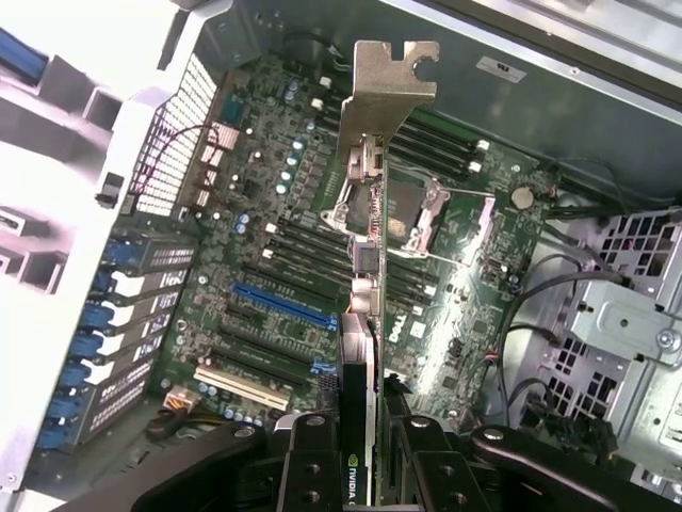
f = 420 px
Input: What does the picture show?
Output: A black gripper holds an expansion card with a metal bracket above the motherboard of an open computer case.
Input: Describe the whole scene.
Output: An open metal computer case is seen from above, with a large circuit board full of slots and connectors inside. A black gripper at the bottom holds a card edge-on over the board. Blue-tabbed slot covers line the left side, and a perforated metal frame with black cables is on the right.
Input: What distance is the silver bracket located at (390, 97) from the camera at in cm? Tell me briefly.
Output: The silver bracket located at (390, 97) sits about 12 cm away.
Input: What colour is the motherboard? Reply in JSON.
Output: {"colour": "green"}
